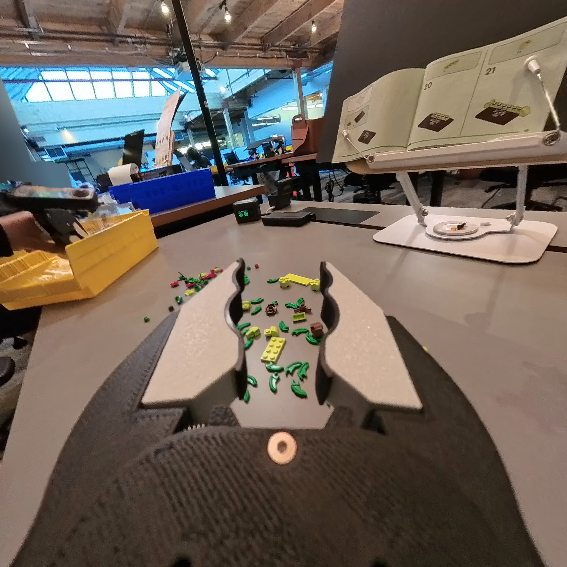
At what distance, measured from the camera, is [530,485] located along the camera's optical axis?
5.02 inches

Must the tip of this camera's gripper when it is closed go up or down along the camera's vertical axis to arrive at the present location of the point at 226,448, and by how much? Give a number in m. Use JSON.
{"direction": "down", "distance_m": 0.049}

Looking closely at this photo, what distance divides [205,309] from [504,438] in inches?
7.69

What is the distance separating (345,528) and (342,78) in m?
0.56

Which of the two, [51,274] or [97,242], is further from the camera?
[51,274]

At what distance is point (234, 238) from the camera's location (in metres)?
0.62

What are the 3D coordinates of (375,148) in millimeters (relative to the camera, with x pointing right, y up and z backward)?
(139, 204, -360)

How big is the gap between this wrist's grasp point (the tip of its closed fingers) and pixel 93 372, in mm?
271

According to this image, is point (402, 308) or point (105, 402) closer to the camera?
point (105, 402)

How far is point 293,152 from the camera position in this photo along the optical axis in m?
2.34

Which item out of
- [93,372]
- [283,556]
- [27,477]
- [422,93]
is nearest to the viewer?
[283,556]

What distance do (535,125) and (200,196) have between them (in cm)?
88.6

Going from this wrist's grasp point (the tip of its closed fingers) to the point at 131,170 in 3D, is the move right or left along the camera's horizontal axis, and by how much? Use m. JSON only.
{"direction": "left", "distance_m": 1.328}

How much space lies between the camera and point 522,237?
34.9cm

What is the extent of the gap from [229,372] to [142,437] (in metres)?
0.02

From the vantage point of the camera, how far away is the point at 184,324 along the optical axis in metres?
0.09

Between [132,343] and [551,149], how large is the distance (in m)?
0.50

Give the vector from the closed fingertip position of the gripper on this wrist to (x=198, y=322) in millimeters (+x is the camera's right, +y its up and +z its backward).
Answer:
(-31, -29, 65)

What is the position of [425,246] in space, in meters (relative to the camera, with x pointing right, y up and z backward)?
(0.226, 0.059, -0.380)

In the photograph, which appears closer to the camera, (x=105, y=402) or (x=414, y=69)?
(x=105, y=402)

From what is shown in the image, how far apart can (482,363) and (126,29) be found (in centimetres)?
741.0

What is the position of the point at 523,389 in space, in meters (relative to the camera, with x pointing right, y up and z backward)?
(0.172, -0.076, -0.170)

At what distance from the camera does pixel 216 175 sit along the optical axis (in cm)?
372.9

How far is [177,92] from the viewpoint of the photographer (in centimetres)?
122.3

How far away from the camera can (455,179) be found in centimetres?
343.8

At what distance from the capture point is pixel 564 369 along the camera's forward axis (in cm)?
17.7

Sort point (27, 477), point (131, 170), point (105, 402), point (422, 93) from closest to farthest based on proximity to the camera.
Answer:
point (105, 402)
point (27, 477)
point (422, 93)
point (131, 170)
